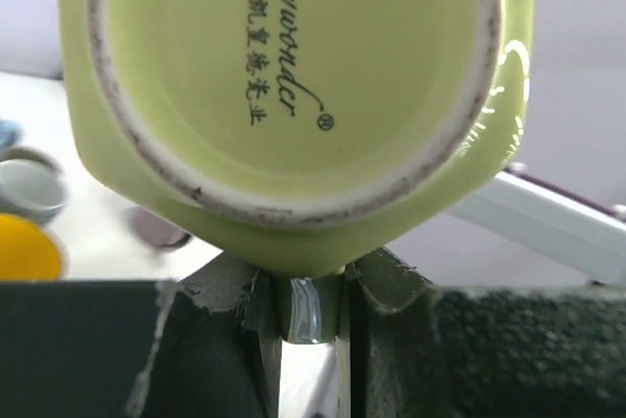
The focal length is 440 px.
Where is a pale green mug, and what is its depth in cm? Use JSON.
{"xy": [296, 62], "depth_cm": 7.3}
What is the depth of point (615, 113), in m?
0.635
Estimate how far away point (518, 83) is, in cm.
7.7
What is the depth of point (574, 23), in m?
0.636
